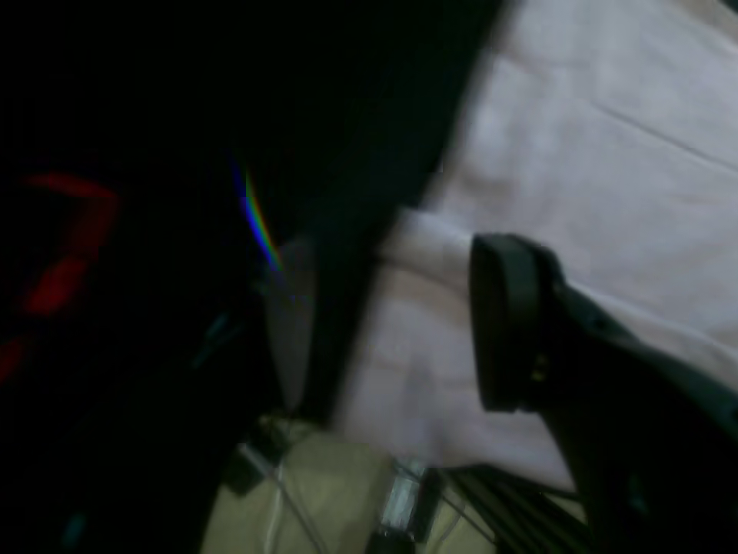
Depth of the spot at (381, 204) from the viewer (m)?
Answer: It's roughly 0.218 metres from the lens.
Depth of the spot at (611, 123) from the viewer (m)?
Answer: It's roughly 0.245 metres from the lens.
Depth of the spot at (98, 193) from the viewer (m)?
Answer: It's roughly 0.197 metres from the lens.
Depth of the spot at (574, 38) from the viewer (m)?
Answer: It's roughly 0.245 metres from the lens.
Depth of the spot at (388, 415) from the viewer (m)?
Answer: It's roughly 0.202 metres from the lens.
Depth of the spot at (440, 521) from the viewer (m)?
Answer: It's roughly 0.909 metres from the lens.
